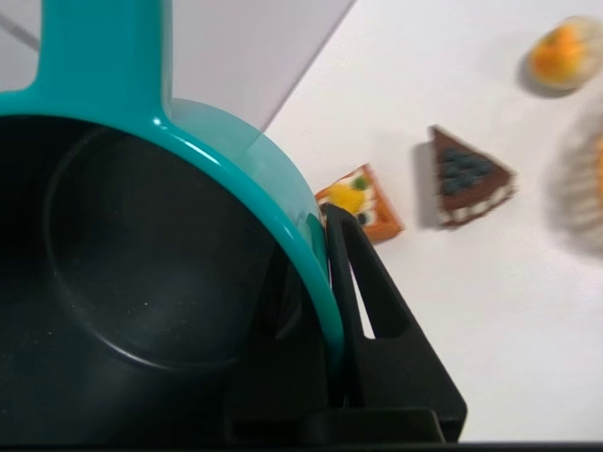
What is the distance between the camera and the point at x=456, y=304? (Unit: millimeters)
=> 395 mm
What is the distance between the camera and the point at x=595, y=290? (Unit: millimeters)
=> 358 mm
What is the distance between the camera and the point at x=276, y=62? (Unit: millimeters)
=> 487 mm
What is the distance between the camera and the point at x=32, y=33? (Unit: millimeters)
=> 282 mm
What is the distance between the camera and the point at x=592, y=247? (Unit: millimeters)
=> 366 mm
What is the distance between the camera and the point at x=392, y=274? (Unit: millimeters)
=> 425 mm
